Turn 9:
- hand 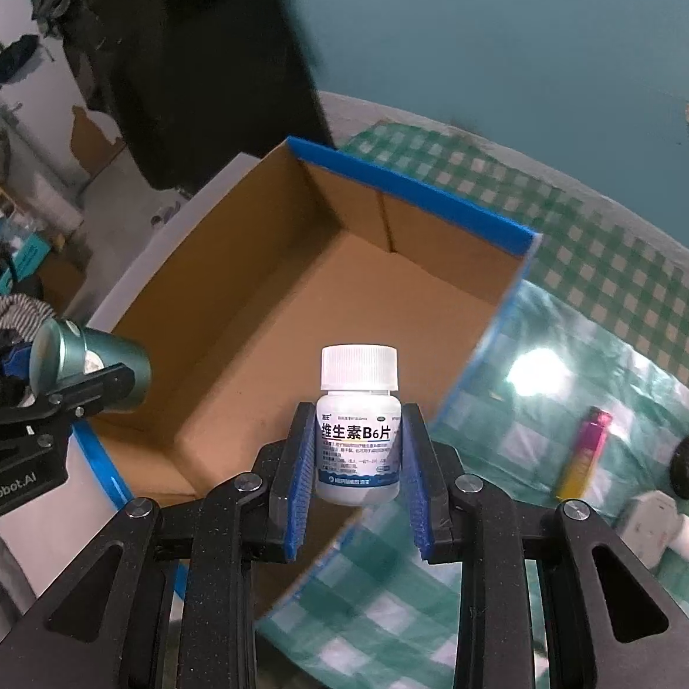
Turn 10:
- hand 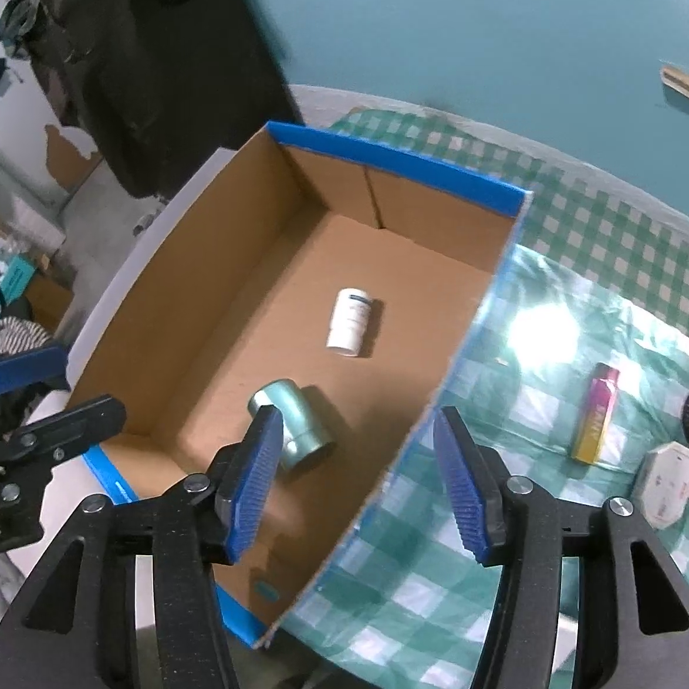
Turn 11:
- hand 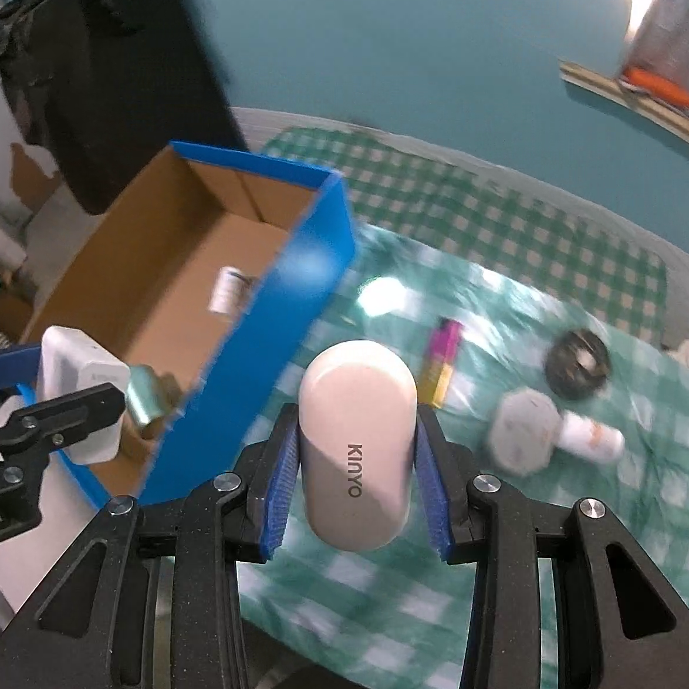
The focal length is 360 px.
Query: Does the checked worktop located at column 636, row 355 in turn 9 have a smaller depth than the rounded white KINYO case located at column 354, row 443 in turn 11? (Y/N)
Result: N
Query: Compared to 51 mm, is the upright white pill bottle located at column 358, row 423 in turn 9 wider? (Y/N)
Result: N
